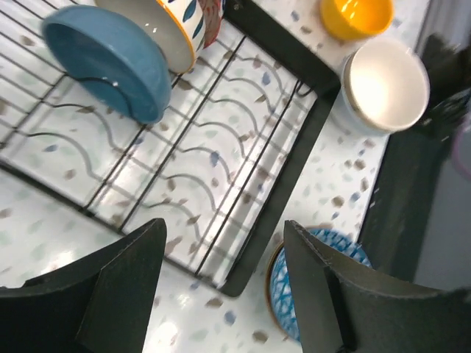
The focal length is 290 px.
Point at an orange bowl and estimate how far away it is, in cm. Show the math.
Pixel: (350, 23)
Opposite edges: (321, 20), (391, 20)
Apparent size = 391 - 321 = 70 px
Actual size: about 9.9 cm
Distance = focal length * actual size / apparent size = 290 * 9.9 / 70 = 41.0 cm
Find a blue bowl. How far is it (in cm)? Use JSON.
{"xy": [90, 55], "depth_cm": 26.8}
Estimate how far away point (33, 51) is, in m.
0.29
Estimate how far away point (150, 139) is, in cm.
32.3
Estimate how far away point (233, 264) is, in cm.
33.4
